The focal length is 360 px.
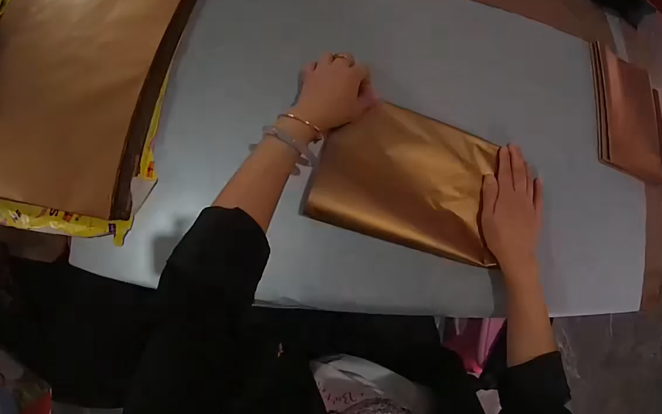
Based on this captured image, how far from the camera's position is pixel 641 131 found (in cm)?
45.8

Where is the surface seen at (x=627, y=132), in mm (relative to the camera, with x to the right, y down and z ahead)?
(502, -142, 454)

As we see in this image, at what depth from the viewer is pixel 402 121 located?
440mm

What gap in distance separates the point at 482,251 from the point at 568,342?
2.775 ft

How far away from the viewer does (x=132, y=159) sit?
39.9 cm

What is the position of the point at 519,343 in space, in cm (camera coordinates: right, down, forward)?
(23.4, 17.1, 38.3)

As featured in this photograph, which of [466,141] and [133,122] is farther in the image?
[466,141]

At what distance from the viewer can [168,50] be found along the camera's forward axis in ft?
1.399

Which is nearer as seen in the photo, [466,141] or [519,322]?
[519,322]

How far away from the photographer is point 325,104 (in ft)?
1.271

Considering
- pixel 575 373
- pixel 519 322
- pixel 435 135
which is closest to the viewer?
pixel 519 322

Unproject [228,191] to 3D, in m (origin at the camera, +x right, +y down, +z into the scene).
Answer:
(-0.098, -0.016, 0.334)

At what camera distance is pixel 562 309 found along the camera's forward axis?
444 millimetres

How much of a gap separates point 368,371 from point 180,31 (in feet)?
1.800

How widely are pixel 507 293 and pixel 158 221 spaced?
442mm

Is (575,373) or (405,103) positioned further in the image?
(575,373)

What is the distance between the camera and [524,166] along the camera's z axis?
17.12 inches

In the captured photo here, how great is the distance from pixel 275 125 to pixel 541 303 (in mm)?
377

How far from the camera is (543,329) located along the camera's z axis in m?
0.378

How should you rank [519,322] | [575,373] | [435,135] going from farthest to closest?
[575,373] → [435,135] → [519,322]

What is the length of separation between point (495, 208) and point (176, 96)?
0.444 meters

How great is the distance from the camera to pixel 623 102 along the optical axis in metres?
0.463

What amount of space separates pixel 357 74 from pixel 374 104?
45mm
